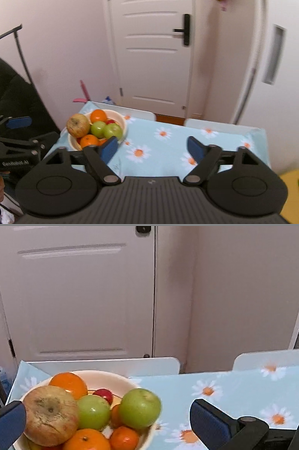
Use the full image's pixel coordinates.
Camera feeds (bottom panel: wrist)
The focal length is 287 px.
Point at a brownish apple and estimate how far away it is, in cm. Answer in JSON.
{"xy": [50, 421], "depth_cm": 29.9}
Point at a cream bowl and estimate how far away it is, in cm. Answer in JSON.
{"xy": [143, 445], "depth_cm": 32.9}
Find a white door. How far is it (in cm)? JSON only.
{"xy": [69, 227], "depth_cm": 118.1}
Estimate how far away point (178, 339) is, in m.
1.486
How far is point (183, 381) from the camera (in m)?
0.476
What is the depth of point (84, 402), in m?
0.367
